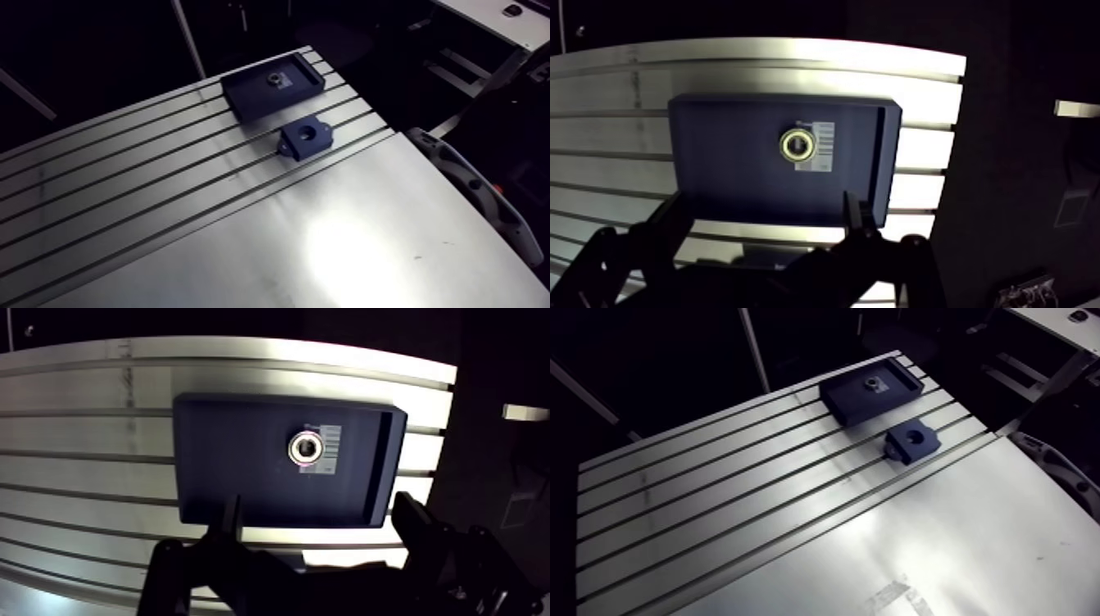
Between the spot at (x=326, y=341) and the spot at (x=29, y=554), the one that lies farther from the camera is the spot at (x=29, y=554).
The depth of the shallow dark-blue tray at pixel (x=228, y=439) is 29.5 cm.
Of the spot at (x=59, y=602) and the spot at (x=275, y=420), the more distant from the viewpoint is the spot at (x=59, y=602).
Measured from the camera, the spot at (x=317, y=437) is 28.5 cm away.
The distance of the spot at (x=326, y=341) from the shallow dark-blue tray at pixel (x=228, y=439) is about 12.9 cm.
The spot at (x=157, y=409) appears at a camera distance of 29.1 cm.
